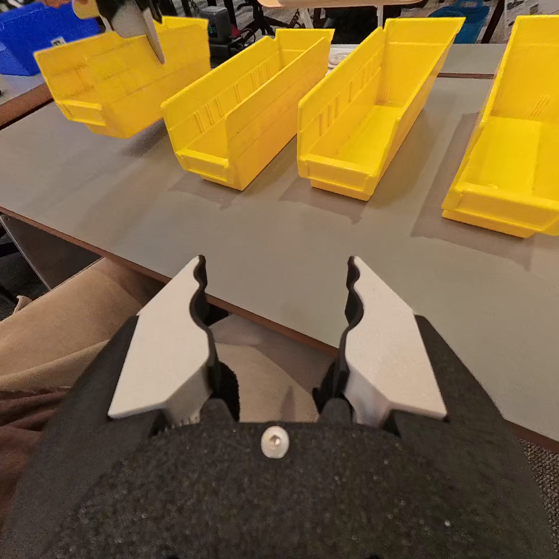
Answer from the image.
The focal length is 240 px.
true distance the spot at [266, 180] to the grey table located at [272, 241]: 4.7 inches
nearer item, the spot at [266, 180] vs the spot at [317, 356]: The spot at [317, 356]
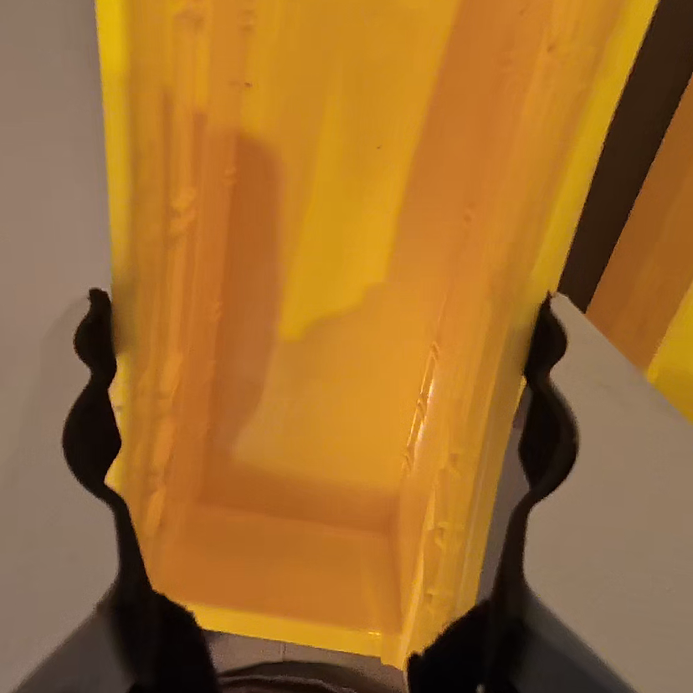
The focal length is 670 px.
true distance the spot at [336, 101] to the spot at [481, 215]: 2.3 inches
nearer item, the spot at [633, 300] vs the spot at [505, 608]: The spot at [505, 608]
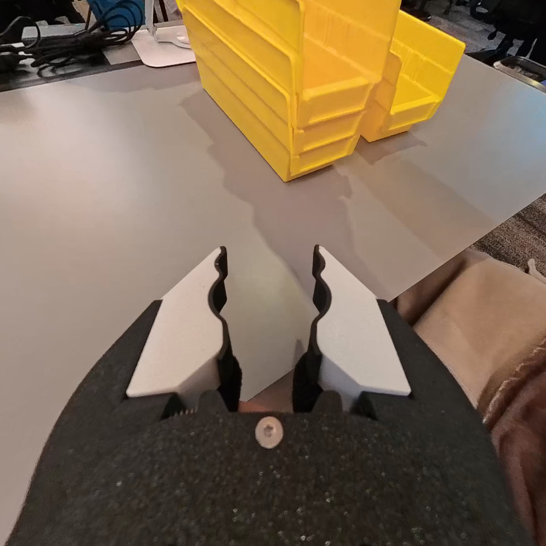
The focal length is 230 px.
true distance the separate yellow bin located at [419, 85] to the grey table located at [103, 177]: 17.7 inches
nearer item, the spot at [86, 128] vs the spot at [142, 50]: The spot at [86, 128]
